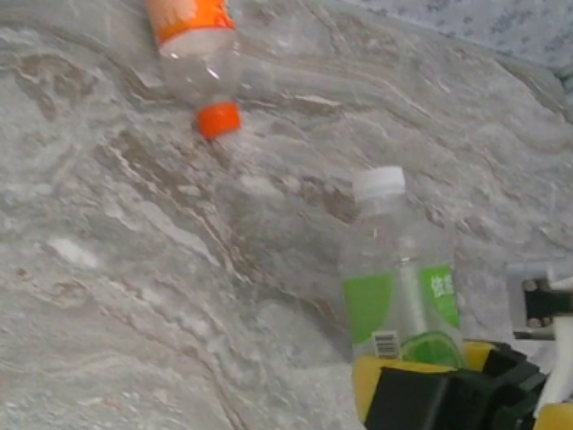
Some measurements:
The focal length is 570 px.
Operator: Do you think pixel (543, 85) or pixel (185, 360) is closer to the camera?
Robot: Pixel (185, 360)
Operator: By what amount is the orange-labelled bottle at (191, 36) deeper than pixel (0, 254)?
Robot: 7.5 centimeters
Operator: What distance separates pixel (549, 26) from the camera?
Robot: 72.6 centimeters
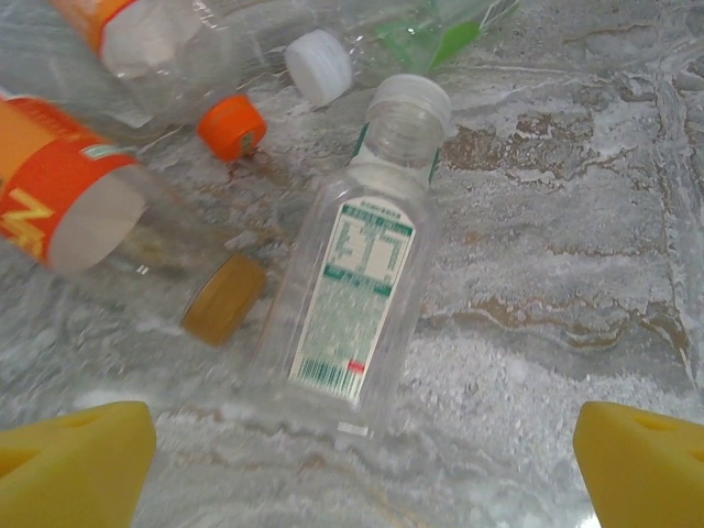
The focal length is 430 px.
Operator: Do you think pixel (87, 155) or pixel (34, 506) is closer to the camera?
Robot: Pixel (34, 506)
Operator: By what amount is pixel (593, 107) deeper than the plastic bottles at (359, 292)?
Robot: 10.1 centimeters
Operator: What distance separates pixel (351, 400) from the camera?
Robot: 15.4 centimeters
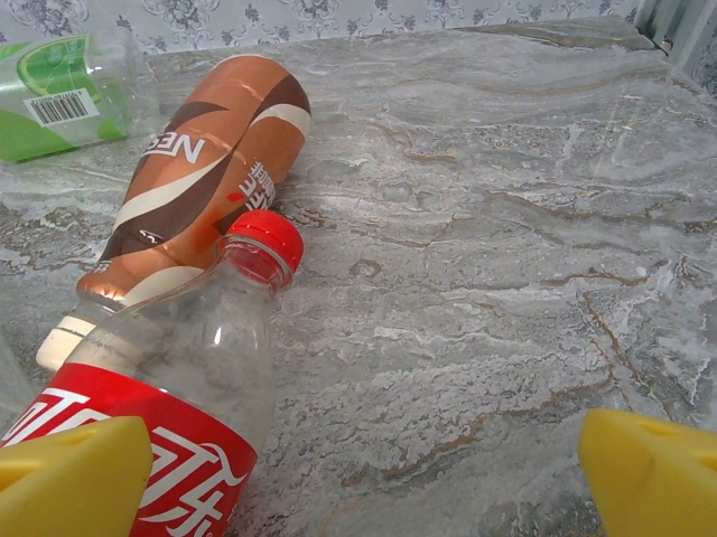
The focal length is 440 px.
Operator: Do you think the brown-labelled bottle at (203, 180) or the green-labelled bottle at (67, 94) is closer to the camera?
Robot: The brown-labelled bottle
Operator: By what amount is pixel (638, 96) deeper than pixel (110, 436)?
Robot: 20.6 centimeters
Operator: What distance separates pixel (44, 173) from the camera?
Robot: 27.2 centimeters
